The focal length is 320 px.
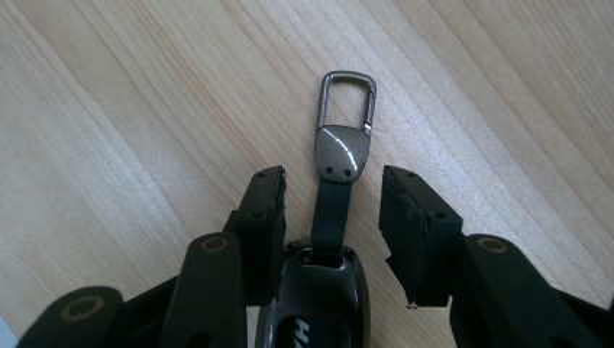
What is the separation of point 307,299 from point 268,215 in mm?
51

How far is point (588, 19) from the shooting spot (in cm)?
12.1

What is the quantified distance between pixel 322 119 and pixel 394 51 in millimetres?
40

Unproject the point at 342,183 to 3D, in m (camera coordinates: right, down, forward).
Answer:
(0.013, 0.004, 0.117)

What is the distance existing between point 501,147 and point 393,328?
8.5 centimetres

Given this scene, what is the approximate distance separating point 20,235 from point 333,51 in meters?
0.151

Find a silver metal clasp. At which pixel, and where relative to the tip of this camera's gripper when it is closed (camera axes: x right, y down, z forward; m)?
[346,109], offset (0.007, -0.032, 0.013)

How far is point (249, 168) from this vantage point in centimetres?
12.8

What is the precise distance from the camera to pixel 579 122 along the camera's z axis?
4.82 inches

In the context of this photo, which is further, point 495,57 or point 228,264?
point 495,57

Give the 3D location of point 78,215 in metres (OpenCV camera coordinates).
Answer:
(-0.095, 0.017, 0.131)

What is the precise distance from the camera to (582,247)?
0.406 feet

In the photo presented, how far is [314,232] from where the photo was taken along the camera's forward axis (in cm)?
11.3

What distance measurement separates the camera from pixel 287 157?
12.7 centimetres

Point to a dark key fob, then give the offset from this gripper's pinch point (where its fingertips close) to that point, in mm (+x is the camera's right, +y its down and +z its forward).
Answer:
(312,308), offset (-7, 40, -3)

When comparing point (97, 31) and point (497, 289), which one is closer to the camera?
point (497, 289)

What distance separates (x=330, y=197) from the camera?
0.382 ft

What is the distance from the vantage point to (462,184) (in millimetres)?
125
